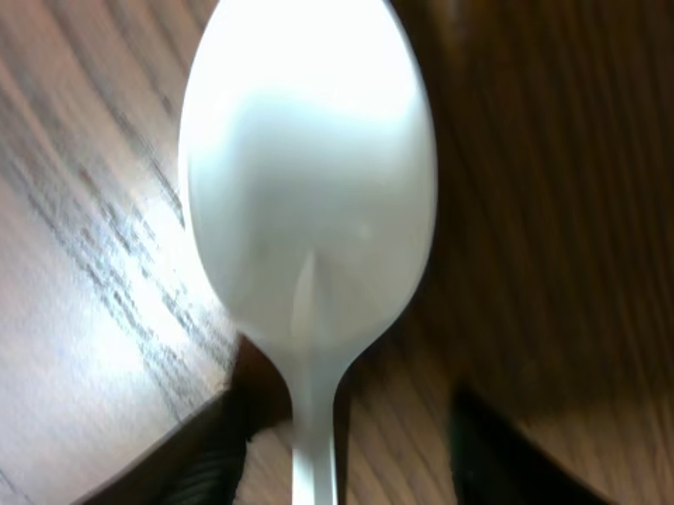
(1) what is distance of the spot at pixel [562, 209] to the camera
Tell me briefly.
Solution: Close to 3.1 inches.
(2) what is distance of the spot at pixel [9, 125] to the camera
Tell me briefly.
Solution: Close to 2.9 inches.
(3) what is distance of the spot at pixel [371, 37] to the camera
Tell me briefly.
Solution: Close to 2.4 inches.
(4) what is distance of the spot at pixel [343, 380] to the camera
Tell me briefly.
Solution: Close to 3.6 inches.
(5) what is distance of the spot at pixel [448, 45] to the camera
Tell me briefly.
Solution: Close to 2.7 inches.
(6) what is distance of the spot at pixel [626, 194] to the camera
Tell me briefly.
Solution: Close to 3.0 inches.
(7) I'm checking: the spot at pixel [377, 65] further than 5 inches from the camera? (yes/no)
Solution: no
